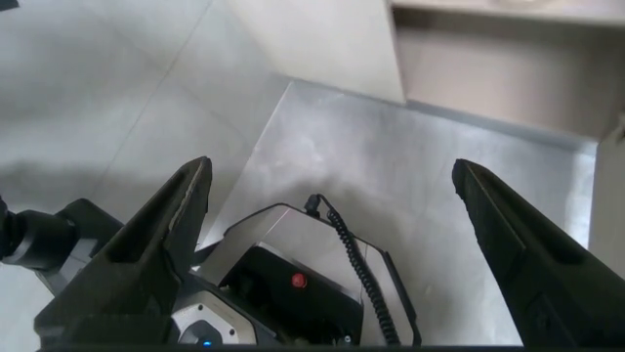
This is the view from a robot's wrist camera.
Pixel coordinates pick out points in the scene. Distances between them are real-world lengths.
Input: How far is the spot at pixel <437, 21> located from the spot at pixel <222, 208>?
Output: Approx. 0.803 m.
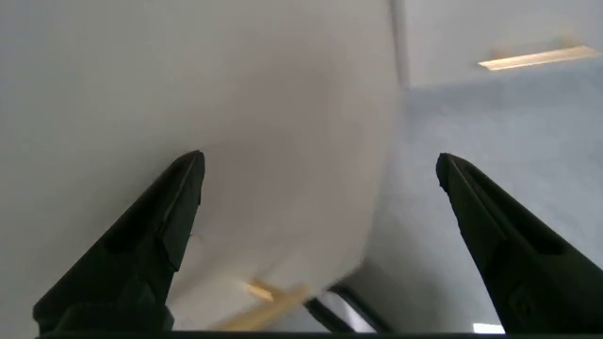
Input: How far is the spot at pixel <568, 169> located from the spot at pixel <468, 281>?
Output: Approx. 0.303 m.
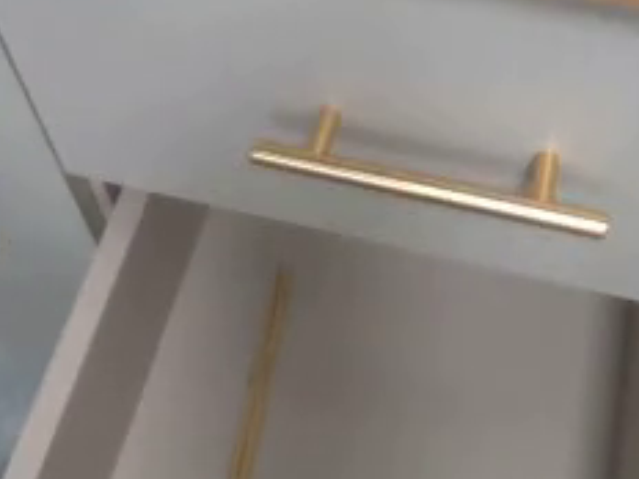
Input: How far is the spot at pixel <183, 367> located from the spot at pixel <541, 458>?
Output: Approx. 0.254 m.
